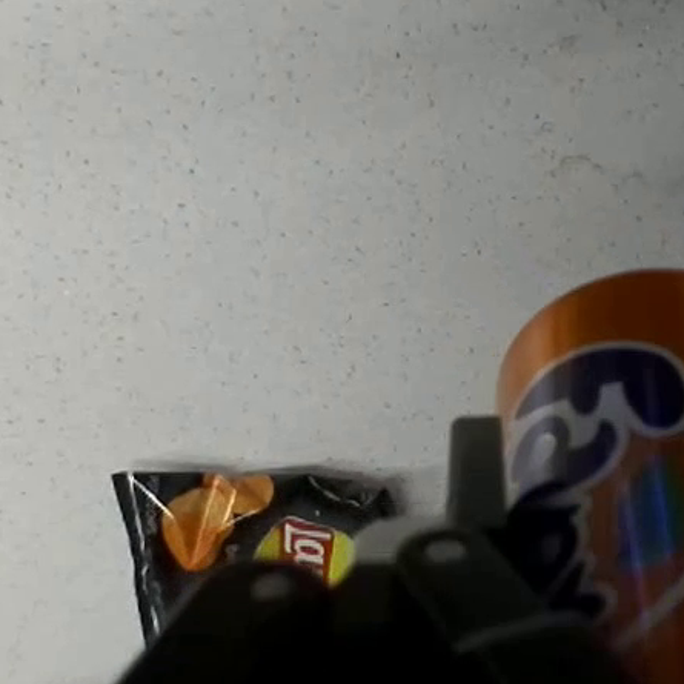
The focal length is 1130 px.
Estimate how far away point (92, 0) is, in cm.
51.5
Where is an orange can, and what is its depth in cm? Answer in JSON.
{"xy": [678, 494], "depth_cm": 14.6}
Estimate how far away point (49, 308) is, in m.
0.60
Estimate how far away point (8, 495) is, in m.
0.67
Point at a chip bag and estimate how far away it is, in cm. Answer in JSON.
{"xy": [206, 520], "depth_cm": 64.1}
